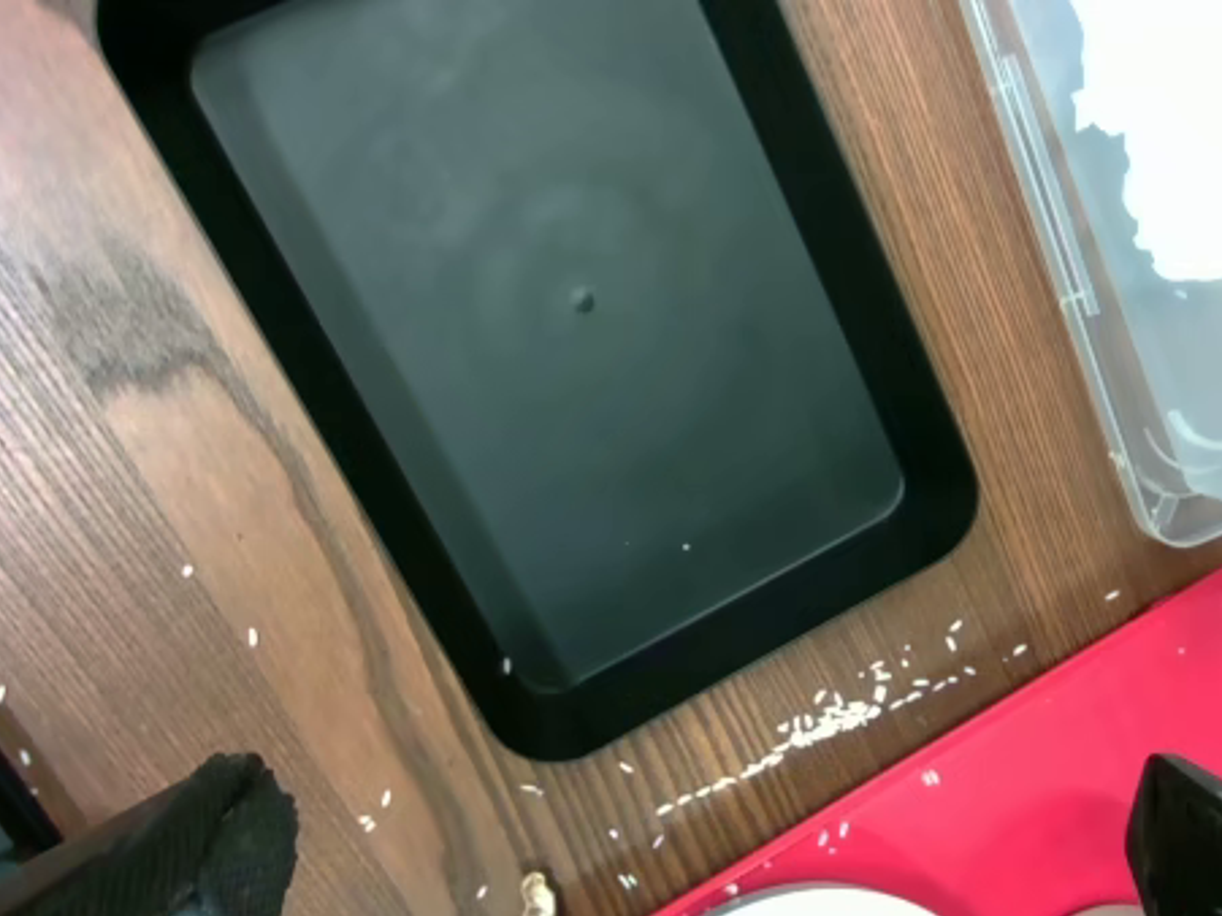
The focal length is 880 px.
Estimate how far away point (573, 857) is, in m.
0.338
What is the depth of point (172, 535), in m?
0.294
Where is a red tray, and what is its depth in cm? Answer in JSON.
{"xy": [1217, 681], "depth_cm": 38.9}
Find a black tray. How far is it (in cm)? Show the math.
Location: (521, 188)
Edge pixels: (304, 399), (821, 114)
Apparent size = √((821 - 304)² + (399 - 114)²) = 590 px
Actual size ≈ 20.7 cm
Depth = focal length · actual size / apparent size = 880 · 20.7 / 590 = 30.9 cm
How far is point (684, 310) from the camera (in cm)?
31.9
